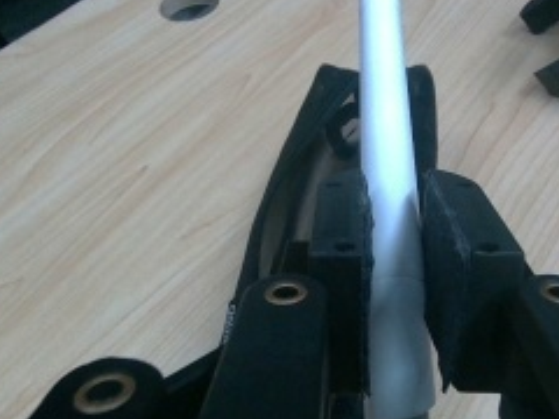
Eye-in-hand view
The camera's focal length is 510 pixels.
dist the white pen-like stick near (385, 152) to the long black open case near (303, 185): 164 mm
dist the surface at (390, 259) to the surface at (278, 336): 39 mm
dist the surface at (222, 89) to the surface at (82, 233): 133 mm
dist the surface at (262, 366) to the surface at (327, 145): 249 mm
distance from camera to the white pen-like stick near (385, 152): 120 mm
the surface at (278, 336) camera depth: 66 mm
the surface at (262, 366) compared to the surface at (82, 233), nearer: the surface at (262, 366)
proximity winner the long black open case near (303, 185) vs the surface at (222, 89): the long black open case near (303, 185)
